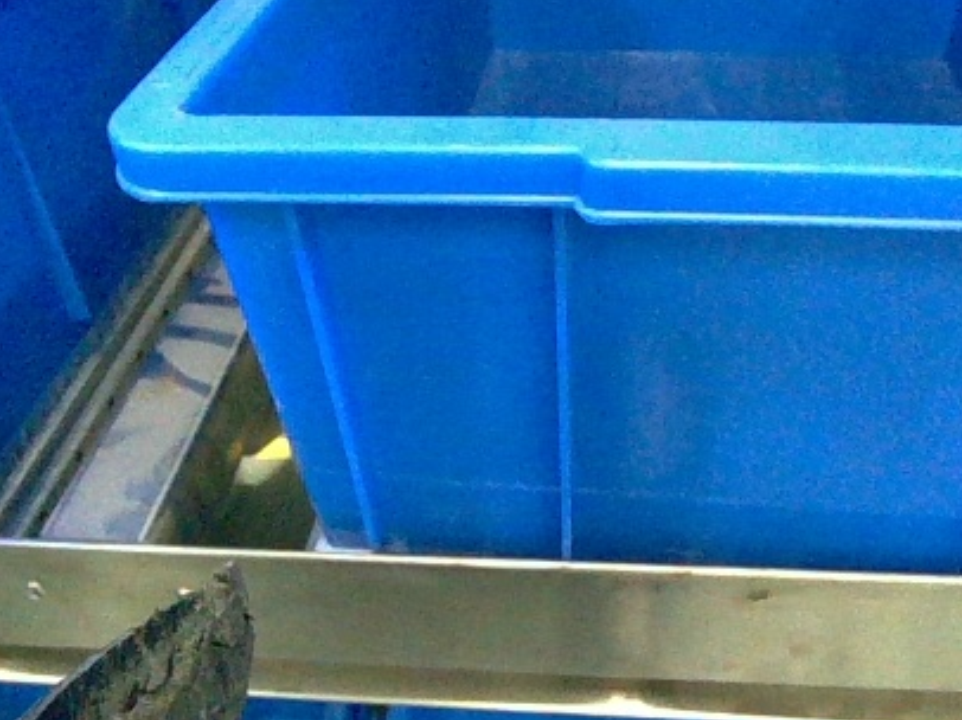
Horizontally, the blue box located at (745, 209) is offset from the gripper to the right.
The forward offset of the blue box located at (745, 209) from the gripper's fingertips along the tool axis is 12.2 centimeters.
